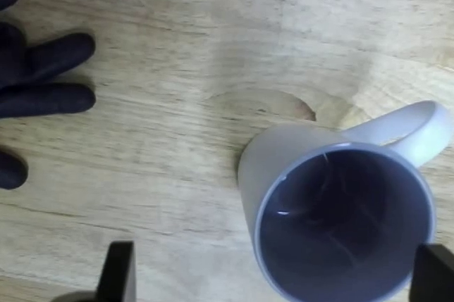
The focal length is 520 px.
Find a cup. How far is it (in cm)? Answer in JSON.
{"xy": [338, 199], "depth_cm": 33.3}
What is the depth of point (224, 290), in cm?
38.5
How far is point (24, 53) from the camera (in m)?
0.326
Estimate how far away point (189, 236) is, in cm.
37.4
